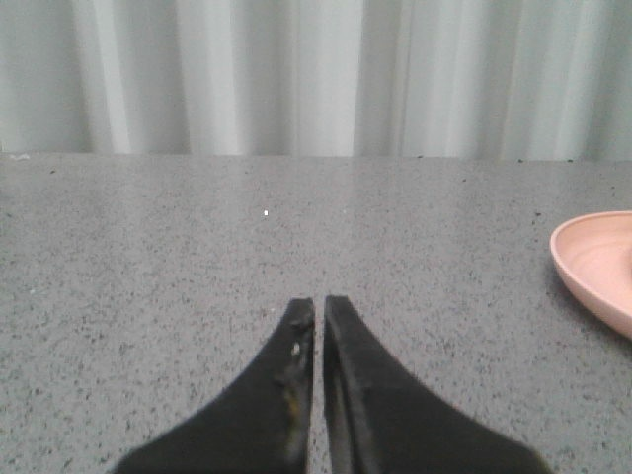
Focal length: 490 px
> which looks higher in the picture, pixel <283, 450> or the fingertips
the fingertips
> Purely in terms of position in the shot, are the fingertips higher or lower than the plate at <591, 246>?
lower
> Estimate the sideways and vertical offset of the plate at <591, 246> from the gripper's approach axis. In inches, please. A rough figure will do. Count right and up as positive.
8, -3
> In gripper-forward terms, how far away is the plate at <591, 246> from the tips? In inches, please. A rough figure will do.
9
